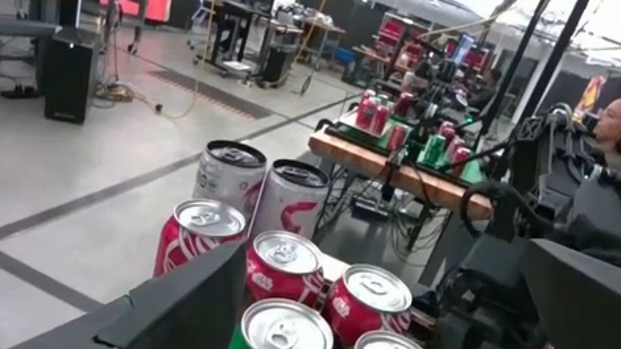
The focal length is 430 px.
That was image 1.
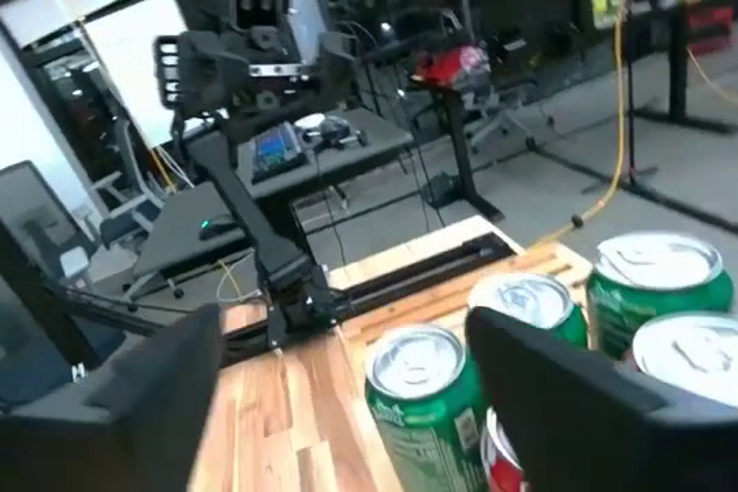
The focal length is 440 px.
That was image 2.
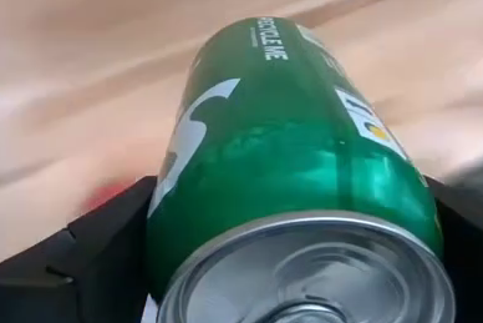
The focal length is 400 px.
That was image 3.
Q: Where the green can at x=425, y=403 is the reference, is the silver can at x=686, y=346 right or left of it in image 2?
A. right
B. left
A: A
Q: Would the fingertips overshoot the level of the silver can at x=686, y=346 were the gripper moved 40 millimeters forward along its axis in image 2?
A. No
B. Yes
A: A
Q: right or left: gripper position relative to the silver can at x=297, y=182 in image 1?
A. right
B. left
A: A
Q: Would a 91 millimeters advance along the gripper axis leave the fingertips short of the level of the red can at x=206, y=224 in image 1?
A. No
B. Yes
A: B
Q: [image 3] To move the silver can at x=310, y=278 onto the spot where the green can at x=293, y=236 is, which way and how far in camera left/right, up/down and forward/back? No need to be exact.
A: 4 millimeters to the left, 9 millimeters up, 5 millimeters back.
